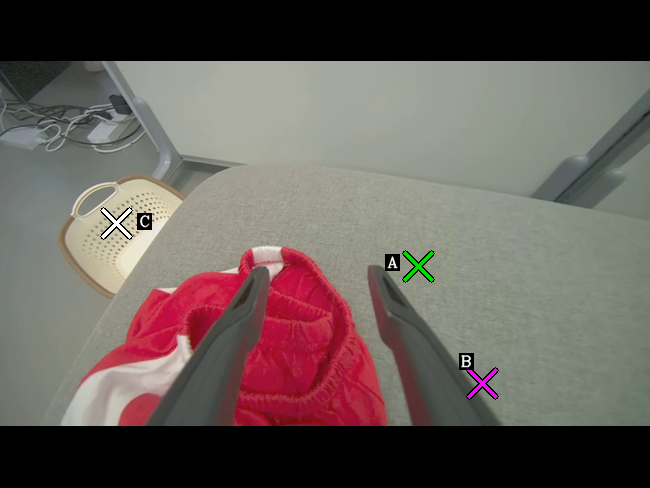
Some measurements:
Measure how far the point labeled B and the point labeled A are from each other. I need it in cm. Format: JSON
{"answer_cm": 8.8}
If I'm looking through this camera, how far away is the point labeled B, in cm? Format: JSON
{"answer_cm": 14.8}
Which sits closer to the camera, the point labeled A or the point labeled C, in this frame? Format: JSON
{"answer": "point labeled A"}
